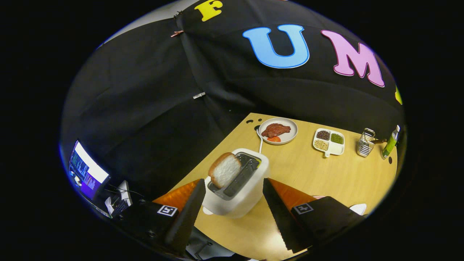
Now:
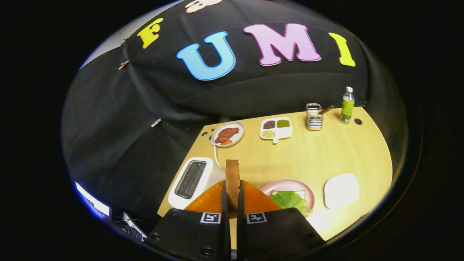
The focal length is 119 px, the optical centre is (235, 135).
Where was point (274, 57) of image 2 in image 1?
[348, 68]
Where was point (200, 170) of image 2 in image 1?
[251, 169]
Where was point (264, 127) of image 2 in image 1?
[318, 135]
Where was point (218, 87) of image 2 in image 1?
[281, 78]
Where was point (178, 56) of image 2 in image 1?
[244, 34]
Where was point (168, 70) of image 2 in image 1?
[229, 45]
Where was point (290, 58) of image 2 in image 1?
[361, 75]
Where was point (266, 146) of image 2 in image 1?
[315, 157]
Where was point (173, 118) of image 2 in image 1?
[219, 95]
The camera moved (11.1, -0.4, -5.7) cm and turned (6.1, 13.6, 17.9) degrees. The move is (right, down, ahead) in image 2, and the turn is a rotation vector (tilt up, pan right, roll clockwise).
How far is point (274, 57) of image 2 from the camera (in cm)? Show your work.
Match in image 1: (348, 68)
Lens distortion: too large to triangulate
Depth by eye ~ 44.1 cm
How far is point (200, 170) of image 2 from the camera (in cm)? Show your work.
Match in image 1: (251, 169)
Lens distortion: too large to triangulate
Depth by eye ~ 33.3 cm
